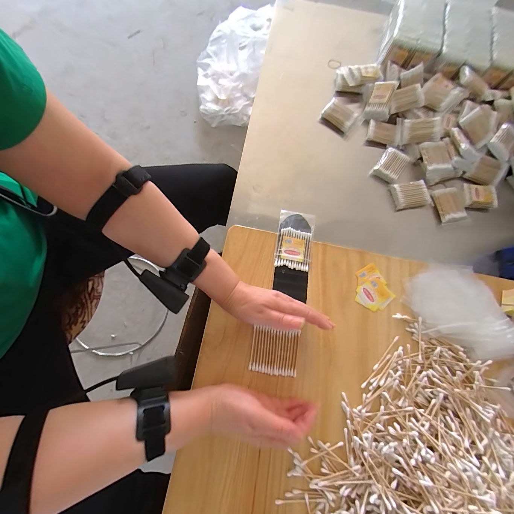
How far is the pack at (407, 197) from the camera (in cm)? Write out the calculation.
Edge pixels: (392, 198), (428, 192)
Physical span: about 8.2 cm
Span in the image = sqrt((428 - 392)^2 + (198 - 192)^2) = 36 px
Focal length: about 240 px
Depth = focal length * physical span / span in the image = 240 * 8.2 / 36 = 54.7 cm
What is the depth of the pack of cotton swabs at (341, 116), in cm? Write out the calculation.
Edge pixels: (324, 107), (353, 126)
Physical span: about 8.7 cm
Span in the image = sqrt((353 - 324)^2 + (126 - 107)^2) = 35 px
Depth = focal length * physical span / span in the image = 240 * 8.7 / 35 = 59.7 cm
